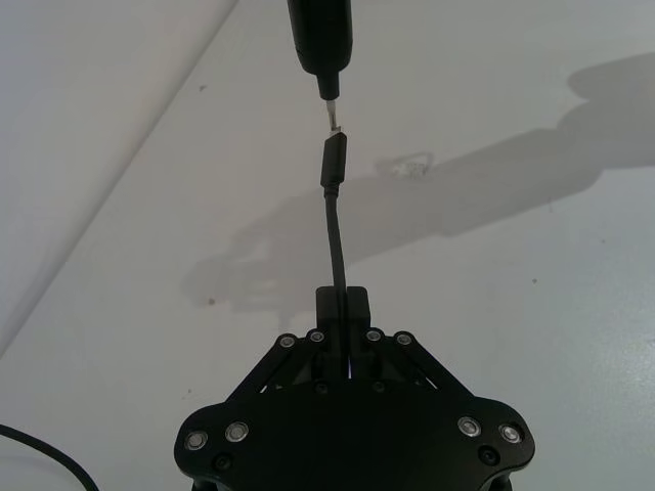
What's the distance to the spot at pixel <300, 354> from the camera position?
In camera coordinates, the spot at pixel <300, 354> has a depth of 0.140 meters.
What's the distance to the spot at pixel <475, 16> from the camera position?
In camera coordinates, the spot at pixel <475, 16> has a depth of 0.406 meters.
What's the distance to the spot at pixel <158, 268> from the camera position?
In camera coordinates, the spot at pixel <158, 268> has a depth of 0.353 meters.
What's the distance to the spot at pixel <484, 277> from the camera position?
In camera coordinates, the spot at pixel <484, 277> has a depth of 0.264 meters.
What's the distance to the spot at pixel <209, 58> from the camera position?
In camera coordinates, the spot at pixel <209, 58> has a depth of 0.517 meters.
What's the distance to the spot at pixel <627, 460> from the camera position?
In camera coordinates, the spot at pixel <627, 460> has a depth of 0.195 meters.
